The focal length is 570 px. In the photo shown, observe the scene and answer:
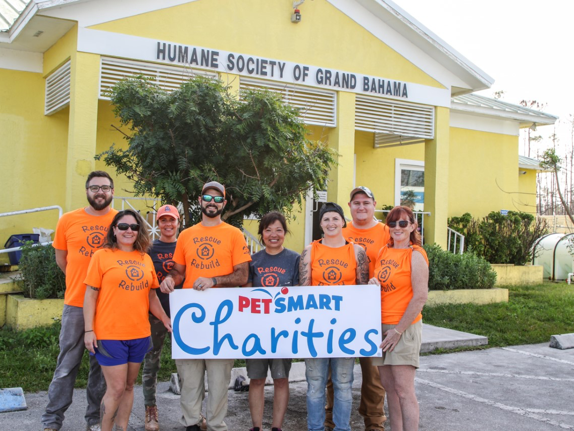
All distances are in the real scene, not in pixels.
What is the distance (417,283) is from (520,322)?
19.7ft

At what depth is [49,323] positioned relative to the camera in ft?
23.3

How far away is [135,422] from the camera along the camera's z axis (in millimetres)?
4689

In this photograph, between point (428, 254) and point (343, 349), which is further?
point (428, 254)

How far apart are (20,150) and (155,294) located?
6720 millimetres

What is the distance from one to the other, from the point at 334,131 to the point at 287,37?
1.91 m

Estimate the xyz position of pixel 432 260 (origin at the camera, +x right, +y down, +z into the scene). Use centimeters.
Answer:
(263, 82, 1026)

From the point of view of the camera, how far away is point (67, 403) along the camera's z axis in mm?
4244

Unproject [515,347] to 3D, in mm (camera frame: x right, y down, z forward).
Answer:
(3170, 1827, 7891)

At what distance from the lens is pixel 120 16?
28.4 feet

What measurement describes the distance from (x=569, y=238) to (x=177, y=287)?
10.6 meters

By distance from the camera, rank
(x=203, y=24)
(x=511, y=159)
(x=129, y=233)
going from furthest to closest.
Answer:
(x=511, y=159) > (x=203, y=24) > (x=129, y=233)

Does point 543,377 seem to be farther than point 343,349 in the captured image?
Yes

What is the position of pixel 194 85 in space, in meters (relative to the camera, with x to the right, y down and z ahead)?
(-1.13, -1.58, 6.89)

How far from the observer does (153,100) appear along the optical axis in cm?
695

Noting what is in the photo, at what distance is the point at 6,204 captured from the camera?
951 cm

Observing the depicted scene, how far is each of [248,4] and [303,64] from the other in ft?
4.57

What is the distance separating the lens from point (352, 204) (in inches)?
184

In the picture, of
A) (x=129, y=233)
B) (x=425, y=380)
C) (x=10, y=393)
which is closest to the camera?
(x=129, y=233)

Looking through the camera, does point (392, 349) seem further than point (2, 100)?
No

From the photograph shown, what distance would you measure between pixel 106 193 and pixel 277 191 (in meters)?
3.16

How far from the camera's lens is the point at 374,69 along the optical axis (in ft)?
35.7

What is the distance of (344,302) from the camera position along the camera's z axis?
4316 millimetres
